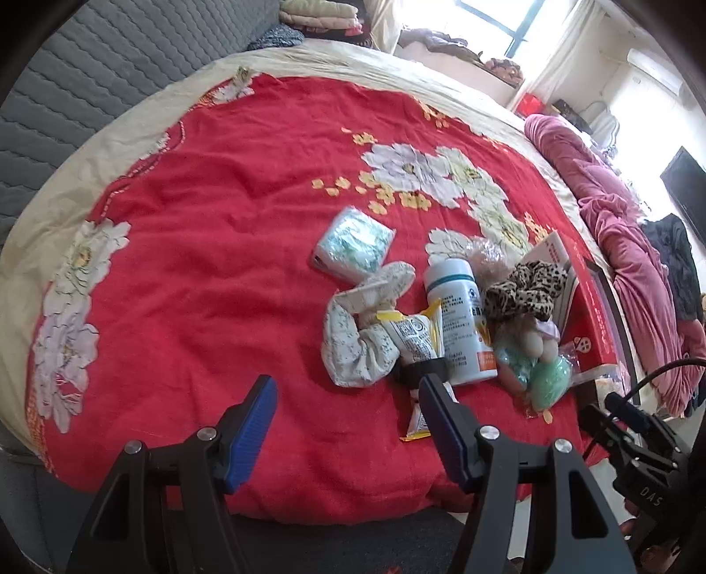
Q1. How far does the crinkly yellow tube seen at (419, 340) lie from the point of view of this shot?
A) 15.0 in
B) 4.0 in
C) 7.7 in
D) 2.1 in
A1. C

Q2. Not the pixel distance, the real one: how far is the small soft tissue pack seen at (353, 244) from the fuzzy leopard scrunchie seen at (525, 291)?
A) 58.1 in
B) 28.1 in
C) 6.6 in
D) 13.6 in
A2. C

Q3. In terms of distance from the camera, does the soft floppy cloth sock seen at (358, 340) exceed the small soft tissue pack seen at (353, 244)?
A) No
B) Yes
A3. A

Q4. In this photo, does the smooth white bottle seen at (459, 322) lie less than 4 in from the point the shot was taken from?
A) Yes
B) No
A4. B

